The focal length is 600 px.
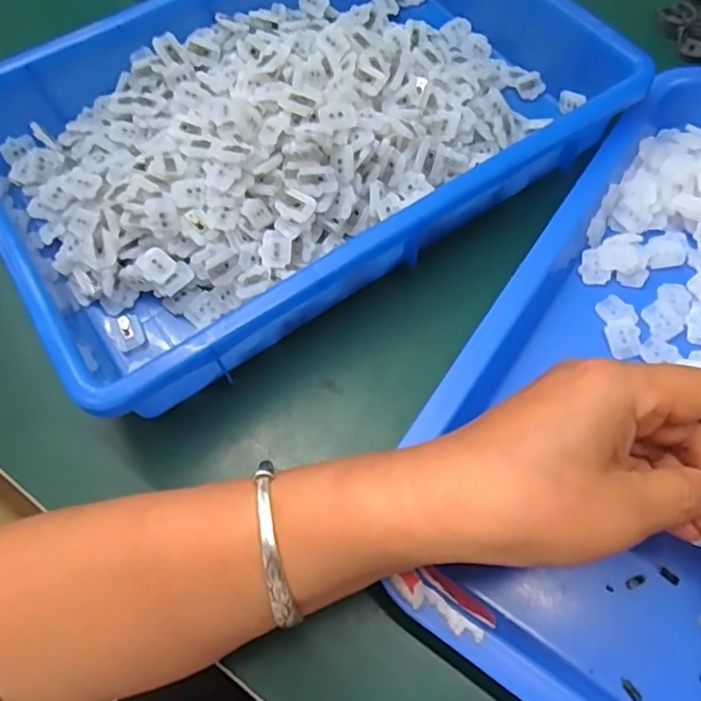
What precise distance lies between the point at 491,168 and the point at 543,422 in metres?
0.164

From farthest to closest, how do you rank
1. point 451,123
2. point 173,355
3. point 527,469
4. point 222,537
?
point 451,123
point 173,355
point 222,537
point 527,469

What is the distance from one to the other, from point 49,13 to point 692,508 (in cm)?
69.8

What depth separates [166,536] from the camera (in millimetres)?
236

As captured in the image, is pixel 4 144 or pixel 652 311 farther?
pixel 4 144

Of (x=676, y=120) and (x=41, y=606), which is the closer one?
(x=41, y=606)

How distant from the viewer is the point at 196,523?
0.776ft

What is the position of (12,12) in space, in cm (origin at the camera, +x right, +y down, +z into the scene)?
(-32.7, -32.8, 56.9)

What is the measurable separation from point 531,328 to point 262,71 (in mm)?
222

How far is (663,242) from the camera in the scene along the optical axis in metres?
0.352

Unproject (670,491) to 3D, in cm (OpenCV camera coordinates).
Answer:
(11.5, 5.0, 21.4)

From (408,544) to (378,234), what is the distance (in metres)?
0.153

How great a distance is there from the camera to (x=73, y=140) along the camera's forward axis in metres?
0.400

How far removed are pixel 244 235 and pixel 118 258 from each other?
7.8 centimetres

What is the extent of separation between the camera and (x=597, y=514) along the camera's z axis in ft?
0.654

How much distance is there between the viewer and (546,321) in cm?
34.0

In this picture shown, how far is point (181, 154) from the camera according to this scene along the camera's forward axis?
1.155ft

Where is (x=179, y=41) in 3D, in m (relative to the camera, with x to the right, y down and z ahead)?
(-0.116, -0.210, 0.398)

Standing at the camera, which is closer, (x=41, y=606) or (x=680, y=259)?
(x=41, y=606)

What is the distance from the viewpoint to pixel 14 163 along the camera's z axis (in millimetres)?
395

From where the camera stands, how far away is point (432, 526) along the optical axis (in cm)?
20.7

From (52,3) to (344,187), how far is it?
470 mm

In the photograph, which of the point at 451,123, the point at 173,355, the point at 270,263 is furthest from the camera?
the point at 451,123
